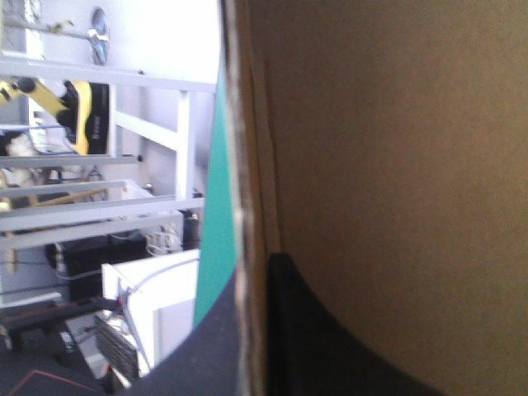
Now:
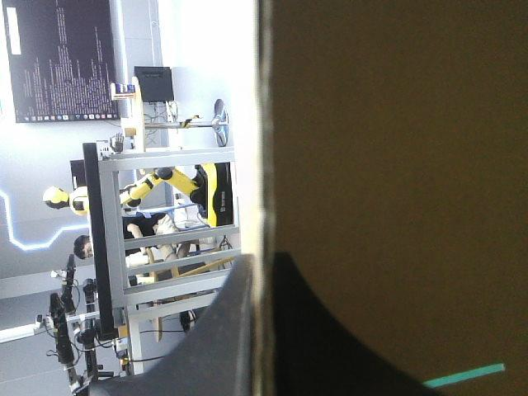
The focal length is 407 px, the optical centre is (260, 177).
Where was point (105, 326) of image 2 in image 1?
out of view
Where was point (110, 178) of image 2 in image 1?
out of view
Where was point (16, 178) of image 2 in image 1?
out of view
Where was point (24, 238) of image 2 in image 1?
out of view
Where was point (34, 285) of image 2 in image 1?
out of view
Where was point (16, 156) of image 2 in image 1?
out of view
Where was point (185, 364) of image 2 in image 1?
on the gripper
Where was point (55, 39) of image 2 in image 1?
out of view
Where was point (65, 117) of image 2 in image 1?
out of view
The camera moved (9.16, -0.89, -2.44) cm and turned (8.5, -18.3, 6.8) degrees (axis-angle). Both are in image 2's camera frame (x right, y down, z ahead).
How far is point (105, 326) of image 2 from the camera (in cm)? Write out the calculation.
Match in image 1: out of view, so can't triangulate
Depth ≈ 205.9 cm
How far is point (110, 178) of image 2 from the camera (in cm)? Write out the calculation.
Match in image 1: out of view, so can't triangulate
Depth ≈ 204.6 cm
